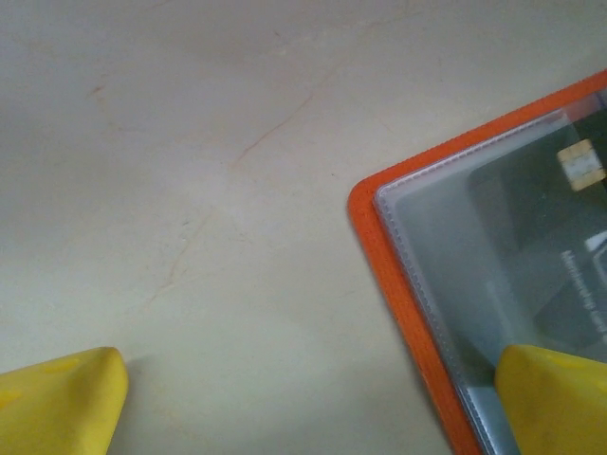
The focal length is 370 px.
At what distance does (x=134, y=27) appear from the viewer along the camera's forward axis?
104 mm

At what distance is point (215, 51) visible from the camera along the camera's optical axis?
4.06 inches

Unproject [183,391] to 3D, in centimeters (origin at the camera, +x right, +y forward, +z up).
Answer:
(-3.3, 10.1, -4.5)

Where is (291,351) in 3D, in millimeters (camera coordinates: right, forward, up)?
(-3, 101, -34)

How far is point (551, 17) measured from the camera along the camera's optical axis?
103 millimetres

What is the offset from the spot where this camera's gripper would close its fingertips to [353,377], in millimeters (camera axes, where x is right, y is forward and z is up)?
(12, 7, -6)

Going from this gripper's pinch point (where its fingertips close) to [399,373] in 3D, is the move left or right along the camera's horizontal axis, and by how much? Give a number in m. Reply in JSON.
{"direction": "right", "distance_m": 0.024}

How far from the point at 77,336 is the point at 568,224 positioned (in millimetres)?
138

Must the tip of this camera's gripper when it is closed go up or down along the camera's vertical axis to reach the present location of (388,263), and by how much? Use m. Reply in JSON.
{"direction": "up", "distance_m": 0.025}

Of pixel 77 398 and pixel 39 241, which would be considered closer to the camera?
pixel 77 398

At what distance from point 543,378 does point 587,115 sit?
7.2 centimetres

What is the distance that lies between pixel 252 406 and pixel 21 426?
0.053 metres

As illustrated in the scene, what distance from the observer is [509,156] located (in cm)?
10.1

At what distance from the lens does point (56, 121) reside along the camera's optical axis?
10.3 centimetres

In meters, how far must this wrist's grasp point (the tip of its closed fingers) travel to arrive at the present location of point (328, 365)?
0.009

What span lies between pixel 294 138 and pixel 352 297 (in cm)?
4.6

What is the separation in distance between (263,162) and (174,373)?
0.062 metres

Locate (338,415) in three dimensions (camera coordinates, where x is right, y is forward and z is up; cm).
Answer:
(0.9, 10.0, -5.1)

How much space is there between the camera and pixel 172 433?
101 millimetres

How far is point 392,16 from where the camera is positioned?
10.3 centimetres

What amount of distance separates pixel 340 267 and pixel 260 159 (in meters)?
0.037

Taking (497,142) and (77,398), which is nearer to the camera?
(77,398)

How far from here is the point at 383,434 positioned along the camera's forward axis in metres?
0.100

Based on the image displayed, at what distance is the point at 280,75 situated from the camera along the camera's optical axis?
103 mm
